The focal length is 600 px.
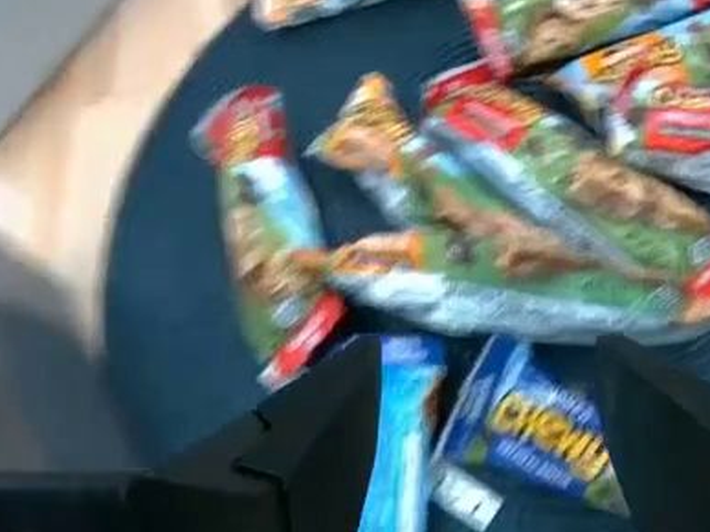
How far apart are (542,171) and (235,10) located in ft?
0.729

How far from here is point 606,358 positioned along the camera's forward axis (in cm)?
9.4

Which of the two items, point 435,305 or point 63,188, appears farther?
point 63,188

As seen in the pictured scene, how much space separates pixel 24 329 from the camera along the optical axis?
0.281 meters

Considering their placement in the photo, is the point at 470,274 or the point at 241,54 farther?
the point at 241,54

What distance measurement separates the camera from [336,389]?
82 millimetres

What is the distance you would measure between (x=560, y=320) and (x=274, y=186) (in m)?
0.122

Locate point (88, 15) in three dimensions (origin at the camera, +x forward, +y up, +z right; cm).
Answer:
(37.5, 14.9, -15.6)

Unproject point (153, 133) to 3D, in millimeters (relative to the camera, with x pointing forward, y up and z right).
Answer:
(313, 67, -100)

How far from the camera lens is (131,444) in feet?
0.761

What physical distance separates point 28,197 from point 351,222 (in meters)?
0.185

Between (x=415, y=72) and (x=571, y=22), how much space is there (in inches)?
2.86

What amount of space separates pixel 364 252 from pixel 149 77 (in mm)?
209

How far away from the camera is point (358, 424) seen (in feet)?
0.288

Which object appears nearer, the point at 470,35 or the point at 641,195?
the point at 641,195

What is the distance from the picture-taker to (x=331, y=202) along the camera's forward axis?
0.253 m

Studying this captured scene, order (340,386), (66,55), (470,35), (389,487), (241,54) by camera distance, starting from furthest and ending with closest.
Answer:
(66,55) → (241,54) → (470,35) → (389,487) → (340,386)

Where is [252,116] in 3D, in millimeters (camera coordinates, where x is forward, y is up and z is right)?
(252, 62, -41)

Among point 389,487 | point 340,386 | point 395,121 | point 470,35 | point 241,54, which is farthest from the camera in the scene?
point 241,54

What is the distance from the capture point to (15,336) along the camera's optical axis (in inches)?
11.07

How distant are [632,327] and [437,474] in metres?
0.075

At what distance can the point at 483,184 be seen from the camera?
21.0cm

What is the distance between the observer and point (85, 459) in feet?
0.775
